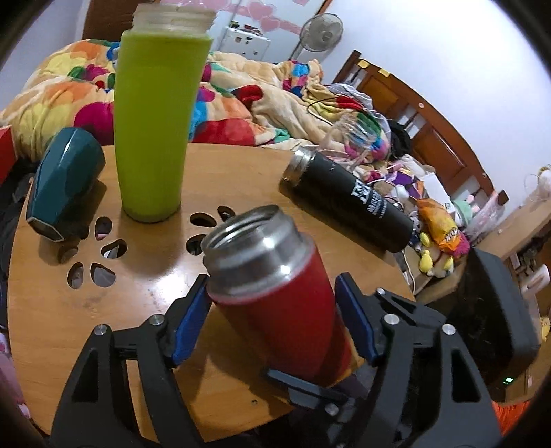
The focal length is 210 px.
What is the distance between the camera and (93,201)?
0.161 metres

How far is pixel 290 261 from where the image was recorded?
0.093m

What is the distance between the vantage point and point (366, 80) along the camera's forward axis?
3.953ft

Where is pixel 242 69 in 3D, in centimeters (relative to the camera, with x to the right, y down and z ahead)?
(-15.5, -71.0, 78.6)

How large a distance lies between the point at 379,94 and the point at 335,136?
52.07 inches

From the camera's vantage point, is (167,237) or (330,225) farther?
(330,225)

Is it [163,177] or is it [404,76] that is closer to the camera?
[163,177]

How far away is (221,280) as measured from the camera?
0.315 feet

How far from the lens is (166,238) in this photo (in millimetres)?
180

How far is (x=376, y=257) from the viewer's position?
0.293 metres

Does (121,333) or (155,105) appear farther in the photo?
(155,105)

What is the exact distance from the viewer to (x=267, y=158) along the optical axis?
32.4cm

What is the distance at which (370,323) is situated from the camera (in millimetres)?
71

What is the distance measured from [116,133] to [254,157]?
0.222 metres

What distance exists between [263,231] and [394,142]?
1.101m

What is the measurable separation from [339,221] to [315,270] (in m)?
0.214

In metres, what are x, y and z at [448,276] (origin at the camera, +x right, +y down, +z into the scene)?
(0.738, 0.229, 0.657)

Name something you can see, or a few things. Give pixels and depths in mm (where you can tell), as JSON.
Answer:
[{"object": "table", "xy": [69, 313]}, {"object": "bright patchwork quilt", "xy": [241, 103], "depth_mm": 507}]
